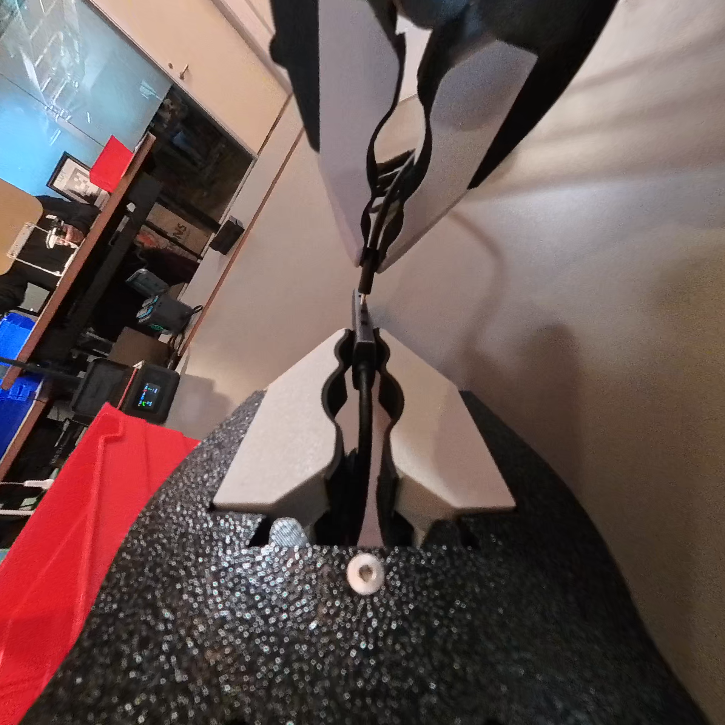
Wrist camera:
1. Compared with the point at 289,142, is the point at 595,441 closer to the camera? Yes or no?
Yes.
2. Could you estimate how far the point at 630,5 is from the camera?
About 0.182 m from the camera.
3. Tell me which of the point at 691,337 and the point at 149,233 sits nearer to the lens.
The point at 691,337, by the look of it.
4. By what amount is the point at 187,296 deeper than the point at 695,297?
Just about 0.457 m.
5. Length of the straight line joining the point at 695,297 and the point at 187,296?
approx 0.652 m
